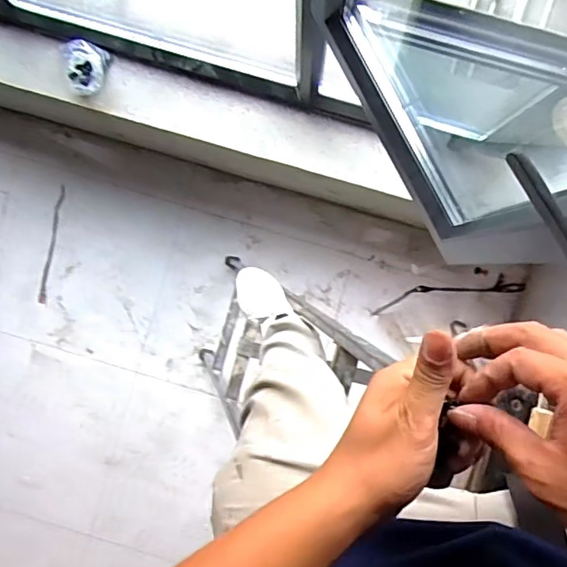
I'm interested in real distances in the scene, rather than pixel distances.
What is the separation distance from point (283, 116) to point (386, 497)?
5.492 feet

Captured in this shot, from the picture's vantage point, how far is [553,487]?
26.5cm

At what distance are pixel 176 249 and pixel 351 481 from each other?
2.20 meters

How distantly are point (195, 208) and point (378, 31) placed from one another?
1.54m

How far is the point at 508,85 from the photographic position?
179.4cm

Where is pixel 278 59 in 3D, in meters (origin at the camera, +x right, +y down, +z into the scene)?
(-0.019, -0.820, 1.949)

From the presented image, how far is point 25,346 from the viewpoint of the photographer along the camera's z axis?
8.025 feet

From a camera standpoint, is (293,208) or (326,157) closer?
(326,157)

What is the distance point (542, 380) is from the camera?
11.02 inches

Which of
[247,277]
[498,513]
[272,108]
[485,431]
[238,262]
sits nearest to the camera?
[485,431]

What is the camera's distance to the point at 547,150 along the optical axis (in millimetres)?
1488

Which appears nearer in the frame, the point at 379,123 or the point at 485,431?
the point at 485,431

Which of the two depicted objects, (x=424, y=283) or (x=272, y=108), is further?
(x=424, y=283)

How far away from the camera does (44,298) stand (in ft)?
8.02

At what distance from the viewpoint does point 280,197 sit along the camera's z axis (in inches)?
97.72

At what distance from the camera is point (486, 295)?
2.41m

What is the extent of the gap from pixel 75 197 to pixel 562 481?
8.328 feet

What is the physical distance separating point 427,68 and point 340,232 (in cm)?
83.6

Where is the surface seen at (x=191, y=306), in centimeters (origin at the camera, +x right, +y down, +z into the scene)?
(-42.0, 10.3, 242.3)

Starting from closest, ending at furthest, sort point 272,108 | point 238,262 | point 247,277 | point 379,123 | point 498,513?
point 498,513
point 379,123
point 247,277
point 272,108
point 238,262

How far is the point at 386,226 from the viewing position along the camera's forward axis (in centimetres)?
238.7

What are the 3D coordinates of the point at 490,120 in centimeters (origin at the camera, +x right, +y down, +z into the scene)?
(72.4, -56.9, 185.8)

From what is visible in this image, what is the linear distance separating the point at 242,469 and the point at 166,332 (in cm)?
192.1
